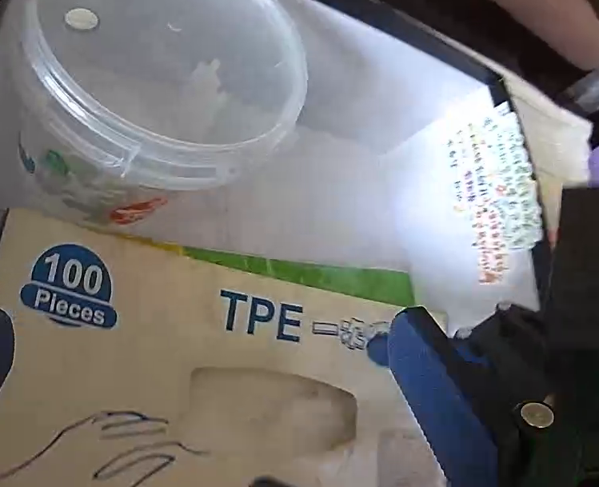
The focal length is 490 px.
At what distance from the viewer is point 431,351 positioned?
0.102 metres

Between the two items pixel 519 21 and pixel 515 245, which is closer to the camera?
pixel 515 245

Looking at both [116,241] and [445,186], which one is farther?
[445,186]

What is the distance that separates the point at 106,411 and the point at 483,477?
0.565 ft

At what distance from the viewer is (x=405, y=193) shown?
0.354 m

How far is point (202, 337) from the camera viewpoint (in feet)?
0.777

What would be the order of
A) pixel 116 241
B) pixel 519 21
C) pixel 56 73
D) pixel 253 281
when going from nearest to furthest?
1. pixel 56 73
2. pixel 116 241
3. pixel 253 281
4. pixel 519 21

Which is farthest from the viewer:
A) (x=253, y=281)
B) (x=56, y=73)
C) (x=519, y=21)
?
(x=519, y=21)

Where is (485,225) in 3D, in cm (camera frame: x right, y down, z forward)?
(11.6, -0.8, 29.3)

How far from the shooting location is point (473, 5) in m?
1.018

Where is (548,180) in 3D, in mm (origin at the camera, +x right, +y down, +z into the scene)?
(298, -63, 529)

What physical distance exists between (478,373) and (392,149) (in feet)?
0.951

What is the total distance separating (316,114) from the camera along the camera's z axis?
1.031 feet

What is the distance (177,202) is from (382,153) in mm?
176

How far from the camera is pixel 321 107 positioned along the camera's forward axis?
30.5cm

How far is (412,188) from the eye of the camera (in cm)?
34.9

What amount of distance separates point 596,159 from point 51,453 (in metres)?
0.798

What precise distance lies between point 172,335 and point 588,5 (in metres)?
1.599

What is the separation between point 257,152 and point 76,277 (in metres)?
0.106

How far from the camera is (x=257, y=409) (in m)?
0.245

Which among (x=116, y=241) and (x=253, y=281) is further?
(x=253, y=281)

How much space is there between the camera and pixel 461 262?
1.002 feet

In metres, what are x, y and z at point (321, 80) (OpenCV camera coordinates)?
(0.015, -0.093, 0.275)
